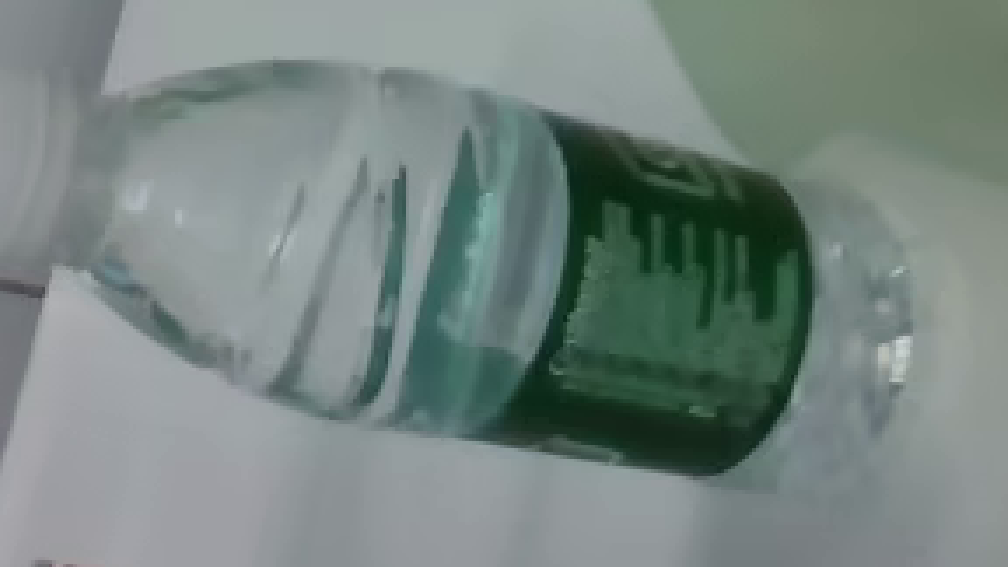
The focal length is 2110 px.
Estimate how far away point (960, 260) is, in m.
0.387
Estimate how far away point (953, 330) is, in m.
0.385
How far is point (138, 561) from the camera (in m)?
0.657
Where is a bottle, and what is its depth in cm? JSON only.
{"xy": [505, 278], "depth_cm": 34.1}
